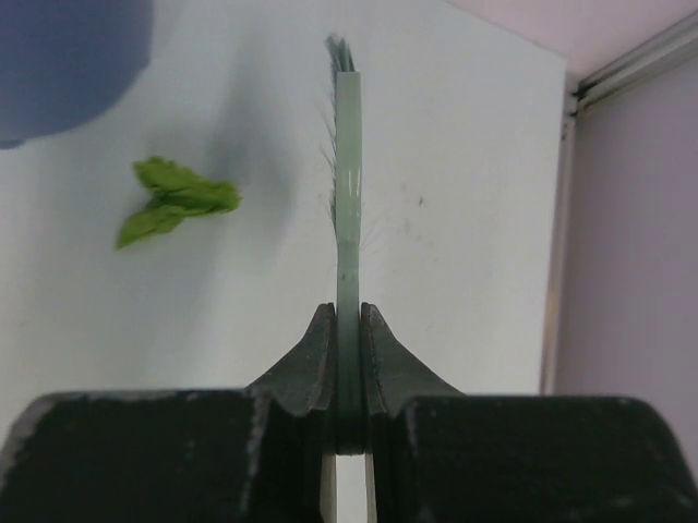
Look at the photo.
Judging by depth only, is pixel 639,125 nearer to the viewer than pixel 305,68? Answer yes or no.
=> No.
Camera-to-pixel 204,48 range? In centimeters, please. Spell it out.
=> Thirty-seven centimetres.
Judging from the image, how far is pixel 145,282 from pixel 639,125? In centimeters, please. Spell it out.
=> Fifty-five centimetres.
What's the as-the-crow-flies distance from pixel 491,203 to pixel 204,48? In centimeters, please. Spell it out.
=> Thirty-two centimetres.
